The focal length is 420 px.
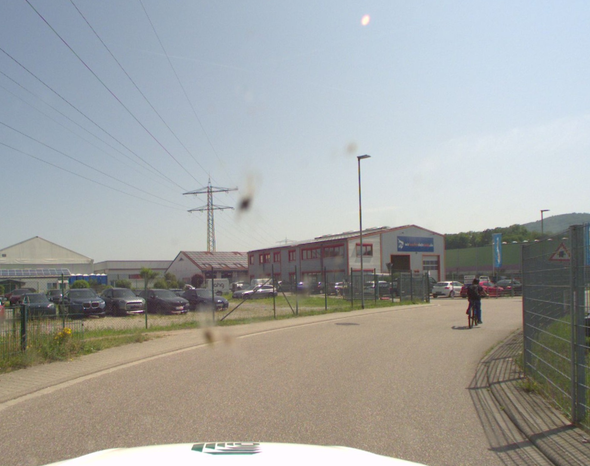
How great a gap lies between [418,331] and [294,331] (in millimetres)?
3840

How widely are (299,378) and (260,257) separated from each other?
6244 cm

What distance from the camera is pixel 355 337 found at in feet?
38.3

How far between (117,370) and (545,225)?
43.9 m

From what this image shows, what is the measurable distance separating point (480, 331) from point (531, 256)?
764cm

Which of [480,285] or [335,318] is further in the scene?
[335,318]

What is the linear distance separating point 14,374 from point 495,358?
8.91m

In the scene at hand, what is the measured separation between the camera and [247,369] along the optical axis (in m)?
7.07

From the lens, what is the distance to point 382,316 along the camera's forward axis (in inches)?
707

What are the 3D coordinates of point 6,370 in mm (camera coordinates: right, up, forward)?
(-4753, -2212, 5976)

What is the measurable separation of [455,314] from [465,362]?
38.5 feet

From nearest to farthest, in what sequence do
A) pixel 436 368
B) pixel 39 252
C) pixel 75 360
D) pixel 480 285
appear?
pixel 75 360 < pixel 436 368 < pixel 480 285 < pixel 39 252

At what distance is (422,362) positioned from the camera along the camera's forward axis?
8.33m

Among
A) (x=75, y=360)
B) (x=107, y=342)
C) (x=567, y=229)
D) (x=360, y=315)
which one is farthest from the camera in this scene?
(x=360, y=315)

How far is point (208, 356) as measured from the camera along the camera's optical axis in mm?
8257

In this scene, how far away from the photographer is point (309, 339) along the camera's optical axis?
10960mm

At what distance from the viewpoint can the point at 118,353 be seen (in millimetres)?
7945

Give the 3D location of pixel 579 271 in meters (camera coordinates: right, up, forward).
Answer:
(2.89, -0.43, 4.95)

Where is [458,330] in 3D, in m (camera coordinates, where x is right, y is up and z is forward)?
(4.91, -3.03, 13.73)

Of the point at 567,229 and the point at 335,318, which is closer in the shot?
the point at 567,229

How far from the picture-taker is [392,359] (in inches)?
334

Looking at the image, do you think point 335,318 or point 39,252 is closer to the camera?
point 335,318

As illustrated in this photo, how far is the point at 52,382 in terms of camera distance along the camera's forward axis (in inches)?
216
